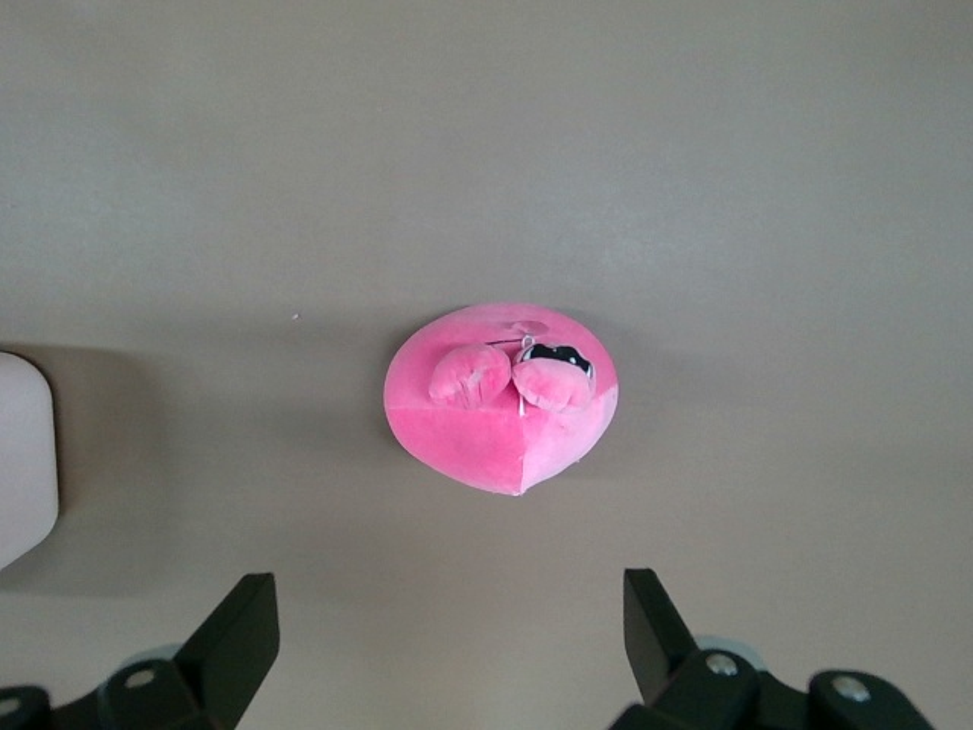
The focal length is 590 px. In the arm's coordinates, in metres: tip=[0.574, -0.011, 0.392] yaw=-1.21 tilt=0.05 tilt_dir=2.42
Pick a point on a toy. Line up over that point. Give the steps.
Toy: at (502, 391)
Going straight down, the gripper lands at: (487, 404)
Error right in the picture ≈ 0.010 m
Error up in the picture ≈ 0.010 m
Picture right, in the arm's axes = (cos(yaw), sin(yaw)) = (cos(-1.21), sin(-1.21)) = (0.353, -0.936)
Picture up, in the arm's axes = (-sin(yaw), cos(yaw)) = (0.936, 0.353)
Move = error right × picture right + error up × picture up = 0.010 × (0.353, -0.936) + 0.010 × (0.936, 0.353) = (0.013, -0.006) m
New position = tip + move = (0.574, -0.011) + (0.013, -0.006) = (0.587, -0.017) m
Length of the move = √(0.013² + (-0.006)²) = 0.014 m
Already lined up (within 0.02 m)? 0.014 < 0.02, so yes
